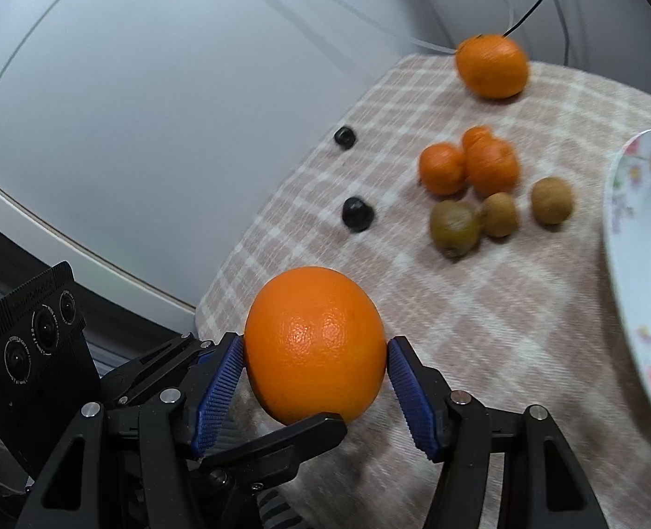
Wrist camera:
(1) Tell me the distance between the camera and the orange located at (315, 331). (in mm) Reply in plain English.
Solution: It's roughly 101 mm from the lens.
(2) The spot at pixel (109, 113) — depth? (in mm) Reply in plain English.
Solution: Its depth is about 201 mm.
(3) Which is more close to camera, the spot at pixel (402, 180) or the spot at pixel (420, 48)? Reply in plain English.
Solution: The spot at pixel (402, 180) is nearer the lens.
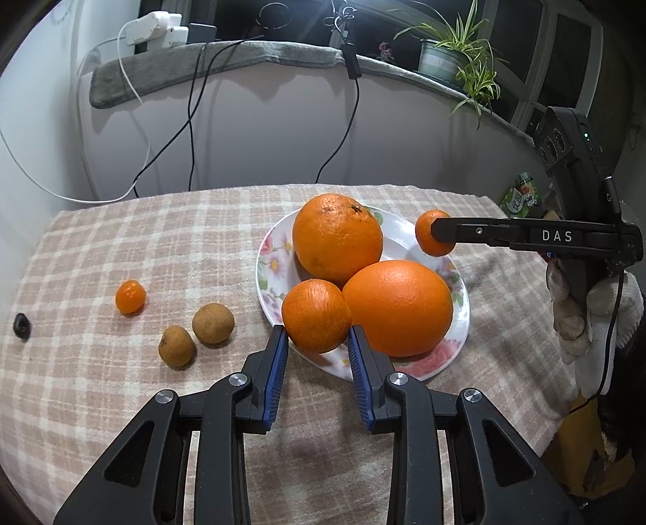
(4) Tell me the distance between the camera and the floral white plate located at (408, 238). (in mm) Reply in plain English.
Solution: It's roughly 239 mm from the lens.
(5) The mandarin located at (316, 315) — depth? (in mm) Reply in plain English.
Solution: Its depth is about 105 mm.
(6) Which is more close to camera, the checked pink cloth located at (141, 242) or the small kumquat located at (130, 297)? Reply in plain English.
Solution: The small kumquat is nearer the lens.
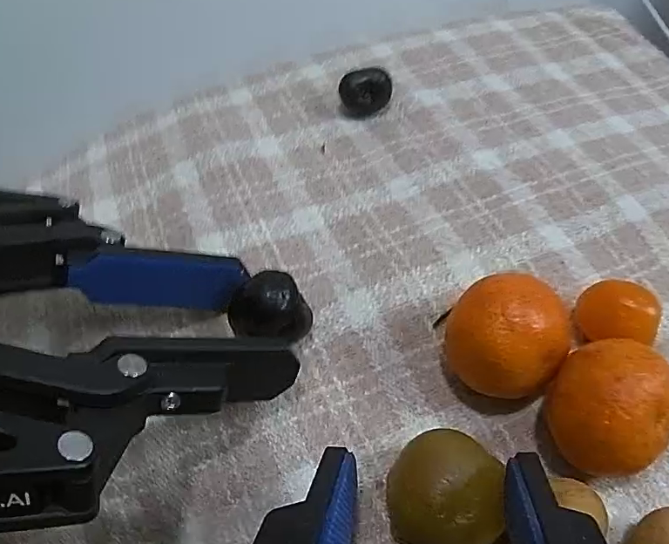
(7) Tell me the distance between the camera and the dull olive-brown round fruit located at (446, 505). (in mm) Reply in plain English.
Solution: It's roughly 113 mm from the lens.
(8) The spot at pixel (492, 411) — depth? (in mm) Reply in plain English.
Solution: Its depth is about 152 mm.
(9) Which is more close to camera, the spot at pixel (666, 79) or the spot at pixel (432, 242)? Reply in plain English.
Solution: The spot at pixel (432, 242) is nearer the lens.
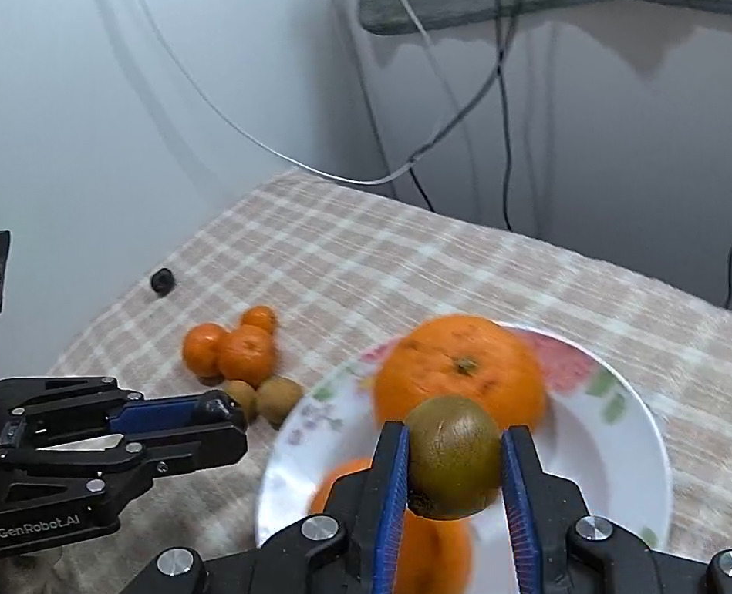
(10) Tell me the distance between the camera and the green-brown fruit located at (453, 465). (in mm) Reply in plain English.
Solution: It's roughly 113 mm from the lens.
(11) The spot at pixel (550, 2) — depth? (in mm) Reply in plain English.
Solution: Its depth is about 326 mm.
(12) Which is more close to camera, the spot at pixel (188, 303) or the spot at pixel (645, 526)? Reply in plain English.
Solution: The spot at pixel (645, 526) is nearer the lens.
